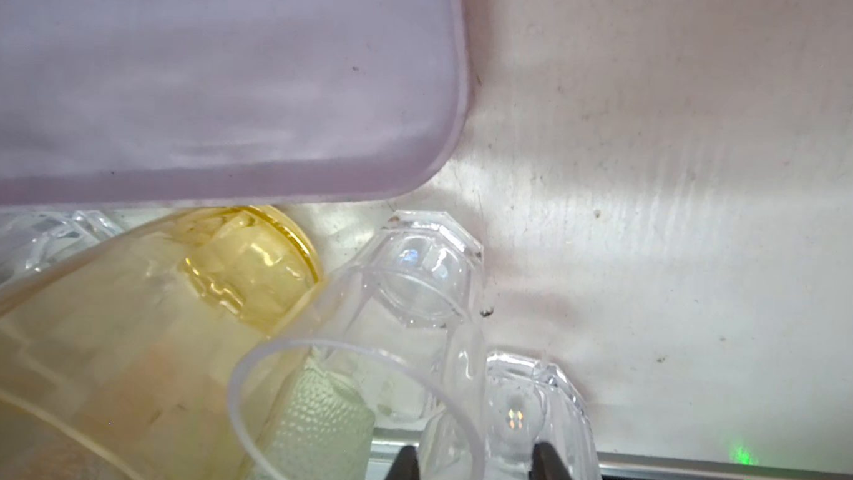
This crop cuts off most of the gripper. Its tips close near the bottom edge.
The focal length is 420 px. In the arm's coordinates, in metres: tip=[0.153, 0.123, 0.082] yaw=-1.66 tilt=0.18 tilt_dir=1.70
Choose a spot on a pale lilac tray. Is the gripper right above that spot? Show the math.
Pale lilac tray: pixel (175, 28)
Spot straight below the gripper: (498, 273)
Error right in the picture ≈ -0.101 m
Error up in the picture ≈ 0.078 m
Picture right, in the arm's axes = (cos(yaw), sin(yaw)) = (cos(-1.66), sin(-1.66)) = (-0.089, -0.996)
Picture up, in the arm's axes = (-sin(yaw), cos(yaw)) = (0.996, -0.089)
Move = error right * picture right + error up * picture up = -0.101 * (-0.089, -0.996) + 0.078 * (0.996, -0.089) = (0.087, 0.094) m
Target = tip + move = (0.153, 0.123) + (0.087, 0.094) = (0.240, 0.217) m
Length of the move = sqrt(0.087^2 + 0.094^2) = 0.128 m
Lined up (within 0.02 m)? 0.128 >= 0.02, so no
